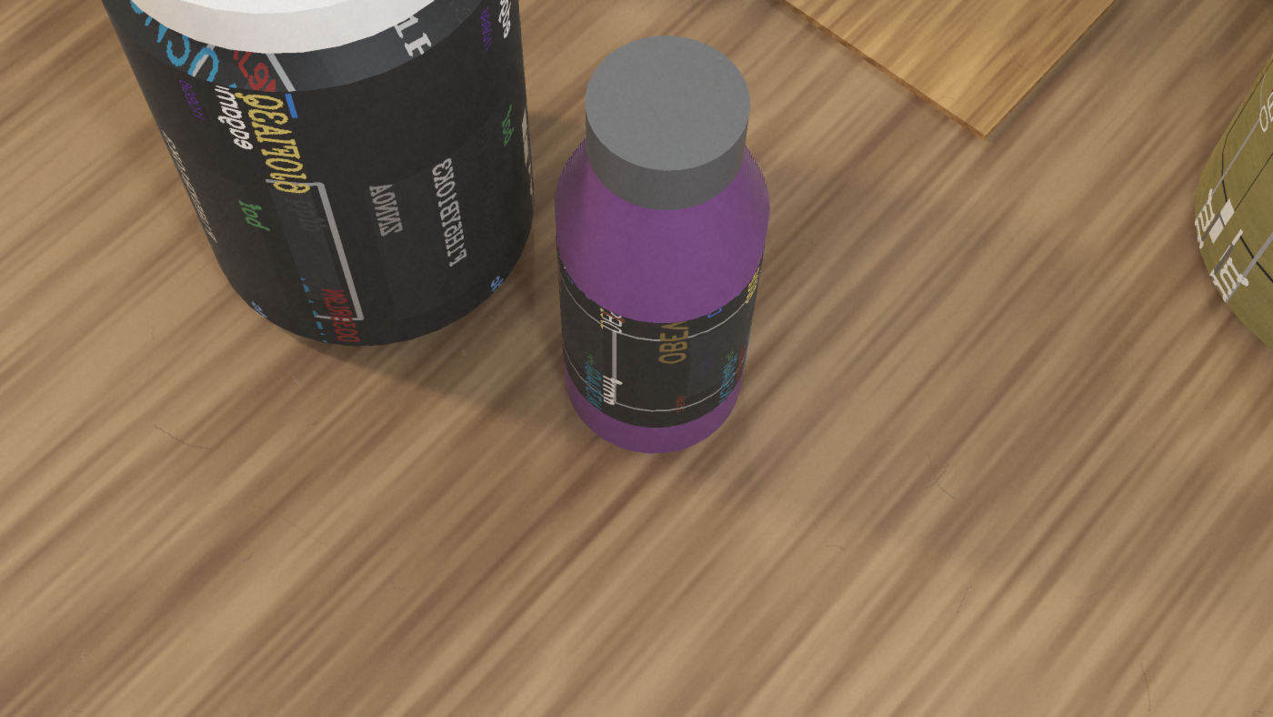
(1) Depth estimate for the bottle seen at x=659, y=246, please. Answer in millimeters. Format: JSON
Solution: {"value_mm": 292}
(2) Report the depth value at the point at x=561, y=164. Answer in millimeters. Format: JSON
Solution: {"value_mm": 405}
(3) Does the point at x=147, y=370 sit beyond the 500 millimeters mark from the camera? Format: JSON
Solution: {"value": false}
(4) Does the camera see the point at x=1174, y=236 at a greater distance than the point at x=672, y=382? Format: JSON
Solution: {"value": true}
(5) Checking: how far is the point at x=147, y=370 from the point at x=672, y=382, in millimeters? Format: JSON
Solution: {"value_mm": 133}
